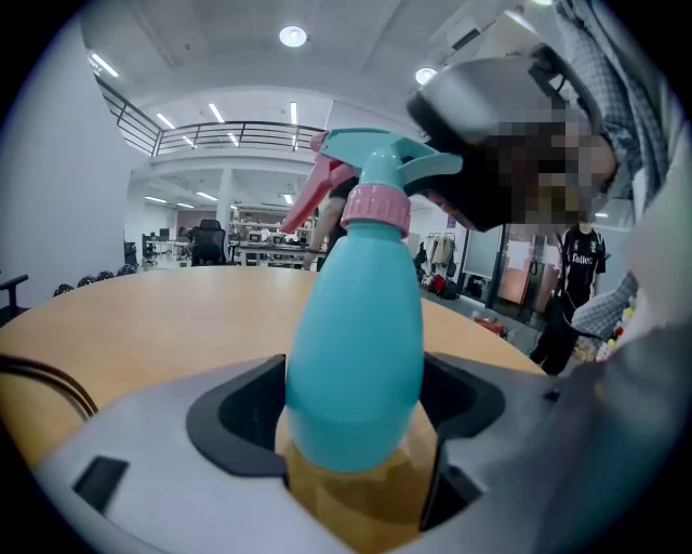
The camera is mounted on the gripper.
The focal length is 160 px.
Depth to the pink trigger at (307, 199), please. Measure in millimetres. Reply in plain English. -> Depth: 103 mm.
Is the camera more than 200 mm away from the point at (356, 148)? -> no
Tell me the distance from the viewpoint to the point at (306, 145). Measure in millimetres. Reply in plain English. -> Looks like 3045 mm.
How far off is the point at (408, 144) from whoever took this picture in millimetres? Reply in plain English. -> The camera is 83 mm from the point at (408, 144).
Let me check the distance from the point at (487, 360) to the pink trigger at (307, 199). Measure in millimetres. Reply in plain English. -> Looks like 301 mm.
